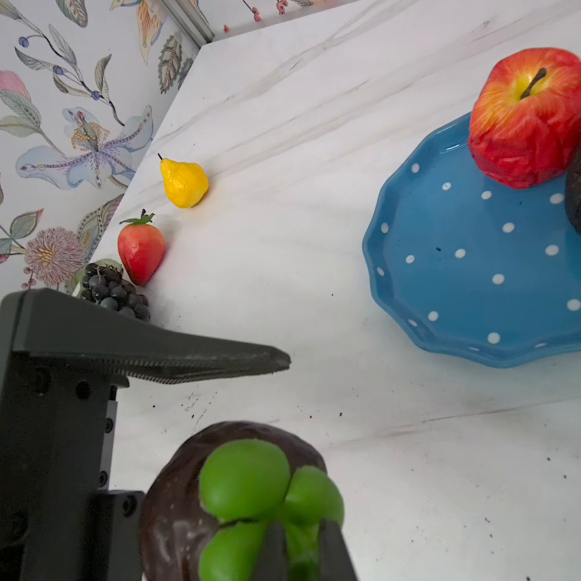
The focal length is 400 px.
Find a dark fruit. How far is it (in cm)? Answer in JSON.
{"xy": [171, 526], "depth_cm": 10.1}
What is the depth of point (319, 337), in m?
0.345
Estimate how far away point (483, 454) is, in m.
0.249
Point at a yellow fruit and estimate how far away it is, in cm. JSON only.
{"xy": [183, 183], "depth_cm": 47.8}
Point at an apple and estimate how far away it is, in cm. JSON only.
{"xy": [532, 115], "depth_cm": 23.0}
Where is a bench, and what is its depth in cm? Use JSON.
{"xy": [545, 508], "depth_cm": 22.4}
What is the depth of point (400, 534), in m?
0.259
